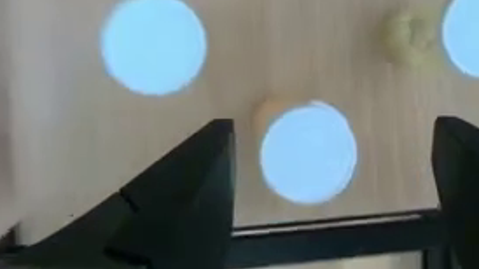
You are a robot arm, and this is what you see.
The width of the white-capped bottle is 27 mm.
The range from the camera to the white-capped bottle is 154 mm.
